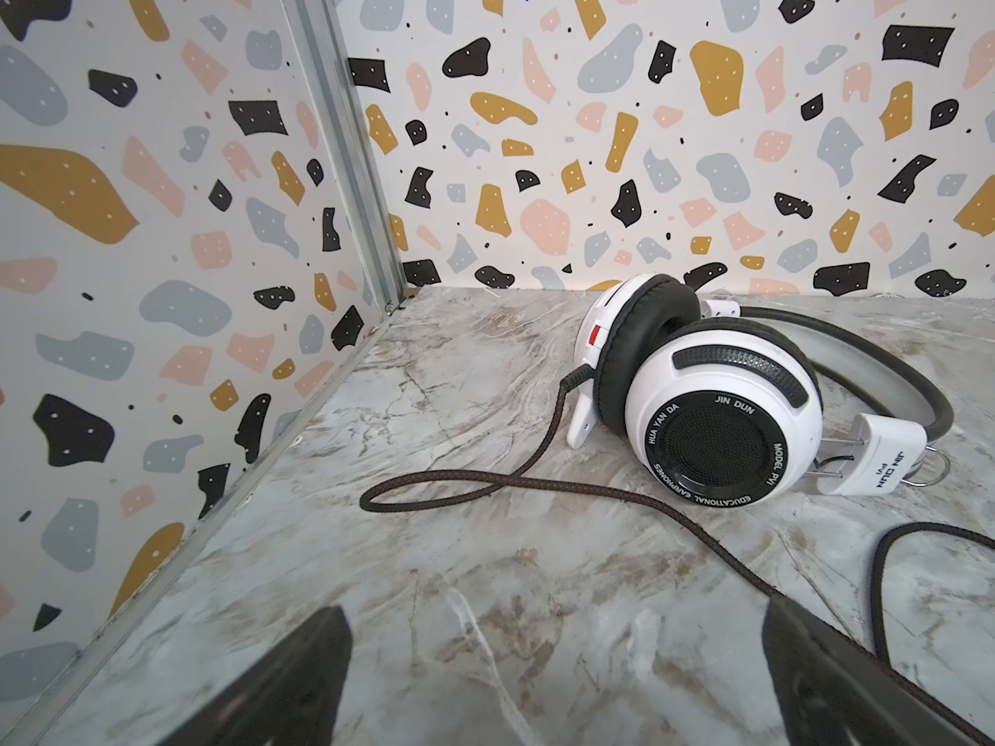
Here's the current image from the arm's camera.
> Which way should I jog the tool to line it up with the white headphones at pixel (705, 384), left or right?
right
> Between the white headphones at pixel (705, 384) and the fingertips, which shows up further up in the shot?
the white headphones at pixel (705, 384)
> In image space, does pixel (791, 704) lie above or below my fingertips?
below
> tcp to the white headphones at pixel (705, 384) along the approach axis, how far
0.115 m
